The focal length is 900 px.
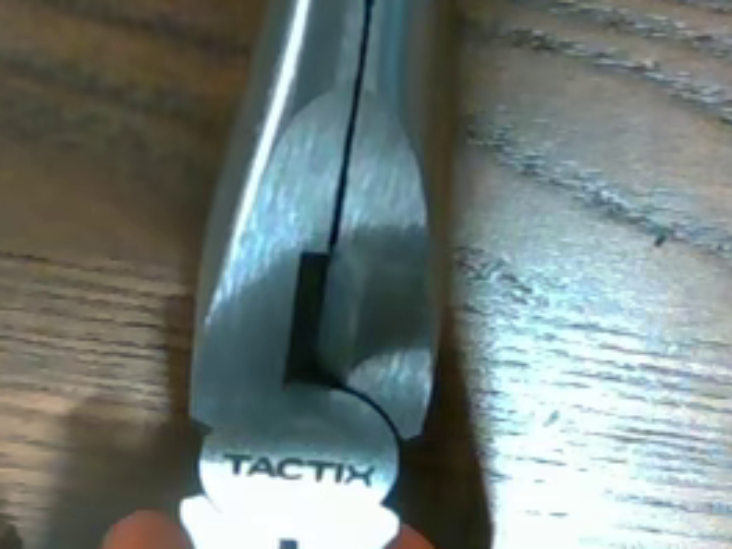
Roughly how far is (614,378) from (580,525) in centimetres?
1.9

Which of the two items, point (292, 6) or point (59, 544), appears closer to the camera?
point (292, 6)

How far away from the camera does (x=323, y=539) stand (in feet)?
0.25

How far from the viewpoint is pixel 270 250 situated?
0.213 ft

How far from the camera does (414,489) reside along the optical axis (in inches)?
3.67

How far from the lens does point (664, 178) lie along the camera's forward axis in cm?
8.0

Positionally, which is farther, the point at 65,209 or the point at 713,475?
the point at 713,475

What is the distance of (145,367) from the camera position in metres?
0.08

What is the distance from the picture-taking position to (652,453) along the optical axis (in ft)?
0.31

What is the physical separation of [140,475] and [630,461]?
0.161 feet

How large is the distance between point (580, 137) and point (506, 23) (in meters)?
0.01

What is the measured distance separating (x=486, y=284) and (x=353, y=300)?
0.02m

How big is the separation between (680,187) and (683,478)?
0.03 m

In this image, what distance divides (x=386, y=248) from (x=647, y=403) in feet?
0.13

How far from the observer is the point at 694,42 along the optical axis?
74mm

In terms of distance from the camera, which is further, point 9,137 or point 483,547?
point 483,547

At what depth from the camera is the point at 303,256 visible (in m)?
0.07

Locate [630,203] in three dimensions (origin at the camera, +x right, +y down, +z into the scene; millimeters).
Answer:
(22, -6, 81)

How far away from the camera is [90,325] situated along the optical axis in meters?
0.08

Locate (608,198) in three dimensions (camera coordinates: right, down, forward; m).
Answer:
(0.020, -0.007, 0.080)

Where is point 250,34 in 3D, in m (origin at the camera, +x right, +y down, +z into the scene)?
(-0.009, -0.019, 0.069)
